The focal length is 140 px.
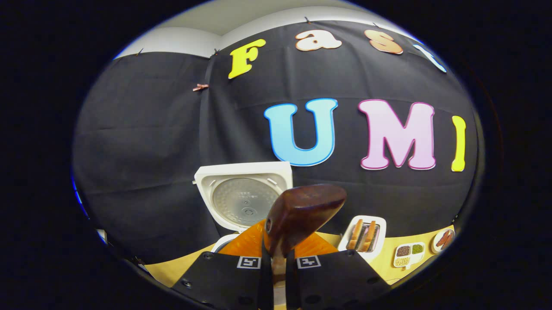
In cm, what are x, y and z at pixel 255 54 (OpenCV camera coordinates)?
(-12.5, -69.6, 59.0)

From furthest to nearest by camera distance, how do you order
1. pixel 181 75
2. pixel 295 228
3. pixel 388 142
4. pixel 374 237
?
1. pixel 181 75
2. pixel 388 142
3. pixel 374 237
4. pixel 295 228

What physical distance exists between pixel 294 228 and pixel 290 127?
1.761ft

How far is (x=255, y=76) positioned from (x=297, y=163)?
0.560 metres

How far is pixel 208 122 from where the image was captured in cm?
77.1

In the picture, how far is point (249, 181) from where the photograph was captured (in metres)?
0.307

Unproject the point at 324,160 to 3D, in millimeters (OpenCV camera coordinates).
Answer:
(194, 11, 543)

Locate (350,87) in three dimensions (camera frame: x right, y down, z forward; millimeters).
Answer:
(302, -331, 436)

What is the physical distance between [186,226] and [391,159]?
125.6 cm

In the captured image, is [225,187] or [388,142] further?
[388,142]

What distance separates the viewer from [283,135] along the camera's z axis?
1.910ft

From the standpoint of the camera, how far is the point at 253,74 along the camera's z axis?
613mm

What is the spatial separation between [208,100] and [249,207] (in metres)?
0.803

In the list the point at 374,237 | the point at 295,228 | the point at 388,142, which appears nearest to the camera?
the point at 295,228

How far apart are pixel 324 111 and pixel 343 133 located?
0.122 m

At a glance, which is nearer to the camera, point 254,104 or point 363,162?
point 363,162

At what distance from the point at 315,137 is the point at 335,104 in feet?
0.578

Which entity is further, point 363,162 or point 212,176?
point 363,162

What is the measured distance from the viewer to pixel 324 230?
1.960 feet

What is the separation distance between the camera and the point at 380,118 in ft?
1.331

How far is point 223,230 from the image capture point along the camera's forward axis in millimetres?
748

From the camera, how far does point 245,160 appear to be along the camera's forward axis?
27.37 inches

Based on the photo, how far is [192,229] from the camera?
2.369 feet
